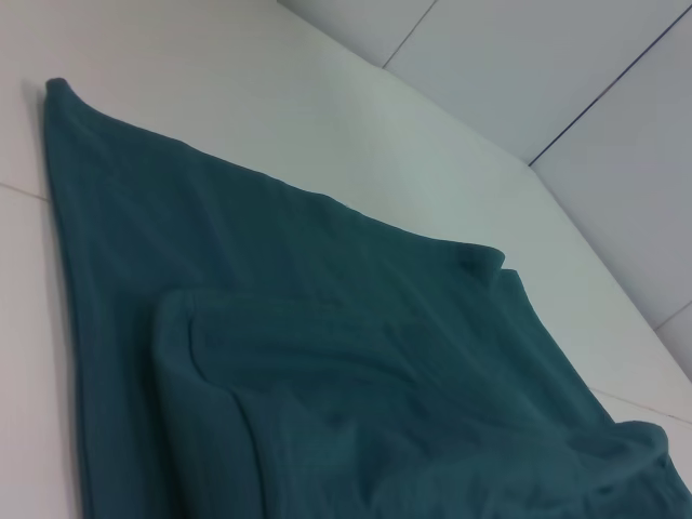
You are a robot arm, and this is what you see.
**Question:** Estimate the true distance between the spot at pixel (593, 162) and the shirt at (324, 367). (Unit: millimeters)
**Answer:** approx. 880 mm

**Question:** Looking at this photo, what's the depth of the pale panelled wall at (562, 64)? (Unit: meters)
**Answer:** approx. 1.033 m

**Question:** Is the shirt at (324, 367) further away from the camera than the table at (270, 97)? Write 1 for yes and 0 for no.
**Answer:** 0

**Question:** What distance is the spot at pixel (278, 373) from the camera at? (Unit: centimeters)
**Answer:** approx. 34.3 cm

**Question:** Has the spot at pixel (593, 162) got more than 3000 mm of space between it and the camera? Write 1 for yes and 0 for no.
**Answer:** 0

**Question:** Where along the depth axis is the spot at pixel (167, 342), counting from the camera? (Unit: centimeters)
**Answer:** approx. 30.5 cm

